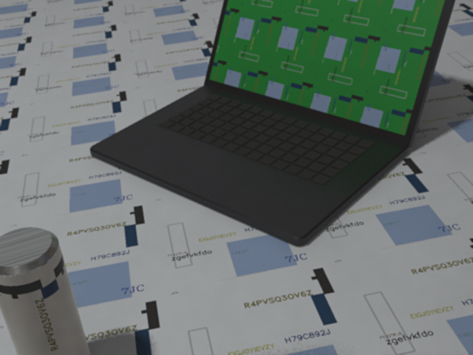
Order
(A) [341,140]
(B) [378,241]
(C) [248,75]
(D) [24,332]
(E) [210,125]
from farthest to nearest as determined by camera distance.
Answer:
(C) [248,75], (E) [210,125], (A) [341,140], (B) [378,241], (D) [24,332]

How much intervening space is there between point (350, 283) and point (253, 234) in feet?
0.395

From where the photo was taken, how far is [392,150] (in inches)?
30.54

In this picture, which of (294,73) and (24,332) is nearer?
(24,332)

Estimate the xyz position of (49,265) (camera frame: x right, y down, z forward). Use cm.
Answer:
(-13.2, 6.2, 46.1)

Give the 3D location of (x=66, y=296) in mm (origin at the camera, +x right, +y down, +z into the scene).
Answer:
(-126, 88, 486)

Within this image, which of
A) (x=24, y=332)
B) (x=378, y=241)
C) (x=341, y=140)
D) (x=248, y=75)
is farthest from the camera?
(x=248, y=75)

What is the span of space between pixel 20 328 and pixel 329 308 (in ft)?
0.858

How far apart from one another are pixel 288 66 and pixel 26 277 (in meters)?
0.532

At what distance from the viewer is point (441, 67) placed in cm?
99.1

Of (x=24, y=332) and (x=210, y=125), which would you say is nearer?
(x=24, y=332)

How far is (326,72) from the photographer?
851 mm

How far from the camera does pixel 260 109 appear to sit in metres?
0.891

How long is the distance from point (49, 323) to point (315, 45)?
53.1 cm

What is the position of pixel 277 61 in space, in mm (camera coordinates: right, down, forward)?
(56, -159, 897)

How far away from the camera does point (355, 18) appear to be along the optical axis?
82.6 centimetres

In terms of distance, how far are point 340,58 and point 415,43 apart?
0.329 feet

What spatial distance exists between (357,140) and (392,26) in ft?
0.474

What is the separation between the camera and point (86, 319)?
592 mm

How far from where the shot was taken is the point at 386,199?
2.341ft

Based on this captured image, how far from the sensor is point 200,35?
118.6cm

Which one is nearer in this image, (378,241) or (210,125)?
(378,241)

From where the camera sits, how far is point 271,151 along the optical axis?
79.6 centimetres
